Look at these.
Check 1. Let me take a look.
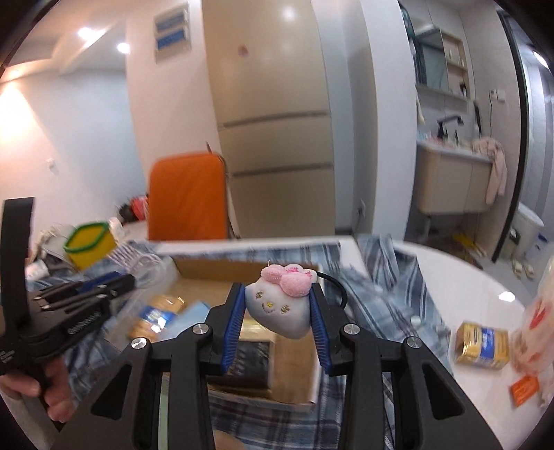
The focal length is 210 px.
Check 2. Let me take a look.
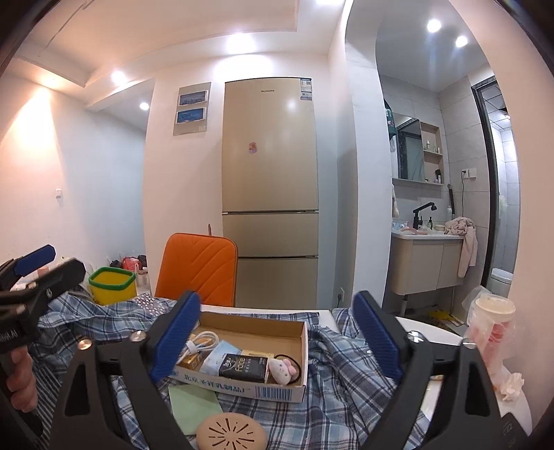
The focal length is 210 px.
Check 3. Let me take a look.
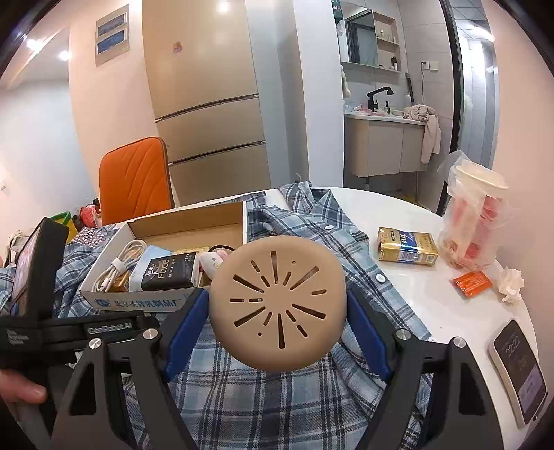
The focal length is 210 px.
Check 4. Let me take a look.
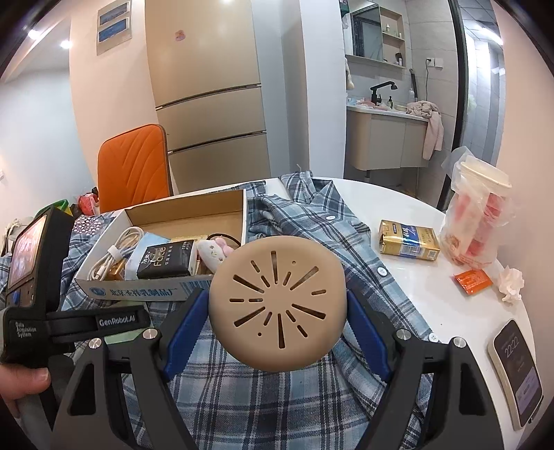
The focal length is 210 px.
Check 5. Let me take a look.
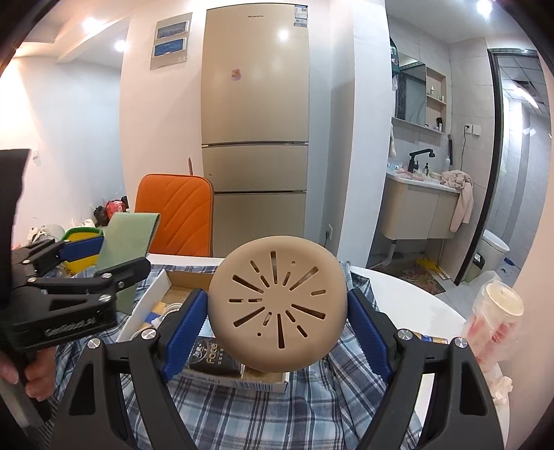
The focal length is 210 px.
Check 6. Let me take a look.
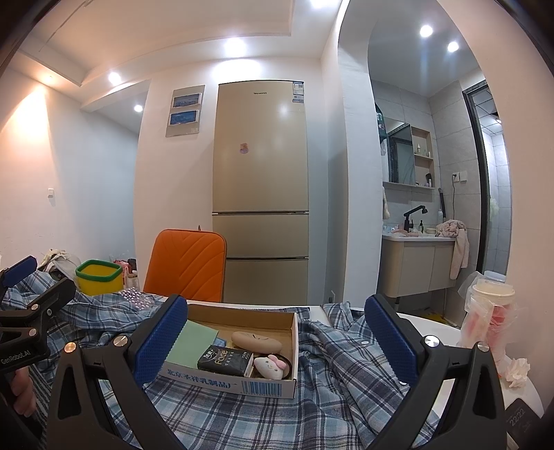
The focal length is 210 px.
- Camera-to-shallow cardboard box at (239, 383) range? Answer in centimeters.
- 21.4 centimetres
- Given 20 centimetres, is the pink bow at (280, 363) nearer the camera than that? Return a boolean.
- false
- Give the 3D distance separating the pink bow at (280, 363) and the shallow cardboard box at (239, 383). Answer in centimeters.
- 6.8 centimetres
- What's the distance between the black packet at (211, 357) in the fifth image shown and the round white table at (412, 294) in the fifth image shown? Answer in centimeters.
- 40.4 centimetres
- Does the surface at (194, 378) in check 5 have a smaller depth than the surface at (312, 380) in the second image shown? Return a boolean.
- true
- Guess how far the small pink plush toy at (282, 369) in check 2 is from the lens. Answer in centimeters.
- 26.9 centimetres
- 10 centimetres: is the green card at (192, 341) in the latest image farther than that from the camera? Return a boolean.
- true
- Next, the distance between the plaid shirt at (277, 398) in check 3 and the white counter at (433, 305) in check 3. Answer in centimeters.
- 19.8 centimetres
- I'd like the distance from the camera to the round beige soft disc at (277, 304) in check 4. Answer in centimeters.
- 10.2 centimetres
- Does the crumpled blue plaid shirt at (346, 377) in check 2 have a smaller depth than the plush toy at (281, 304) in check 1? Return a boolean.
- false
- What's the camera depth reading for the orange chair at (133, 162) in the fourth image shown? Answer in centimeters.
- 45.7 centimetres
